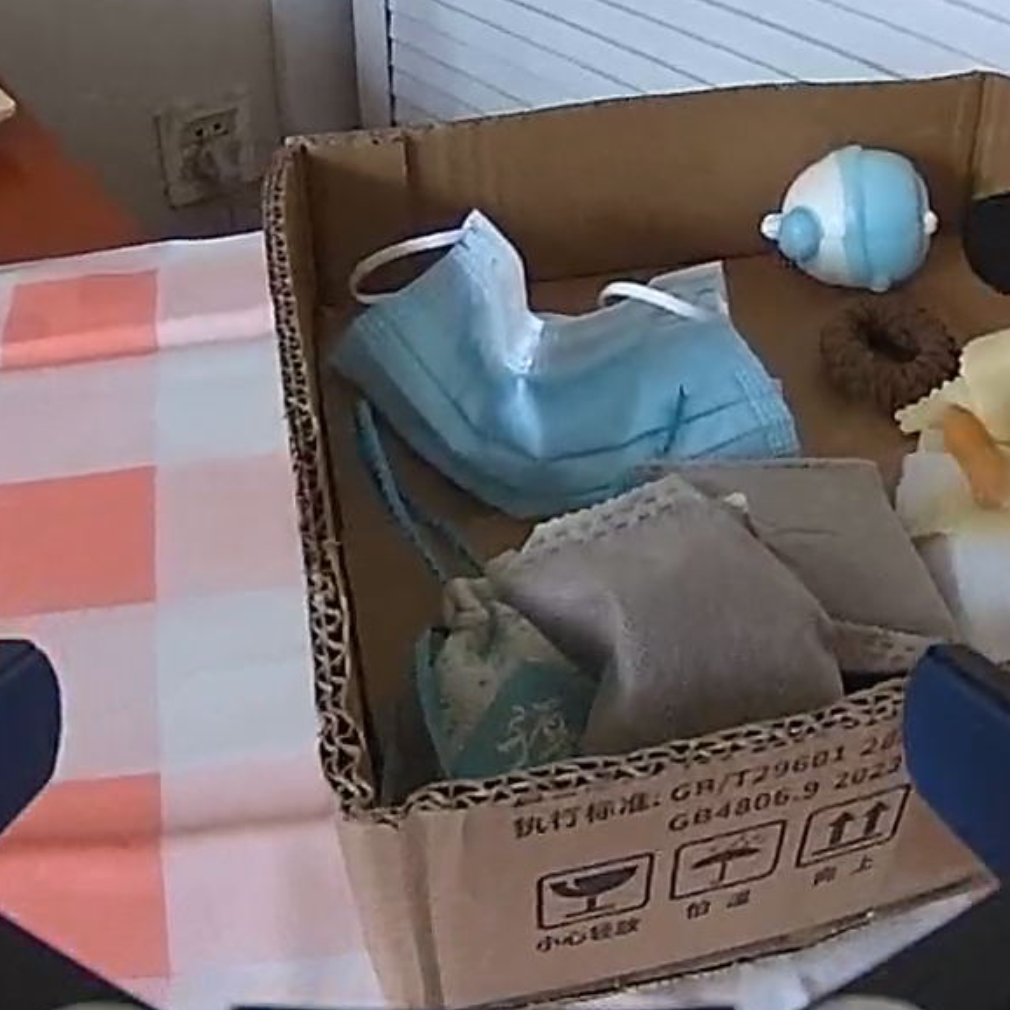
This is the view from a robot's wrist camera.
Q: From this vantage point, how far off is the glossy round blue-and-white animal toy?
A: 39.7 cm
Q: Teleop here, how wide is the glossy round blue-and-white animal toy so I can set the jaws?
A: 4.8 cm
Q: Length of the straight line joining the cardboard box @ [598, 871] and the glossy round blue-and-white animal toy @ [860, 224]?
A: 24.9 cm
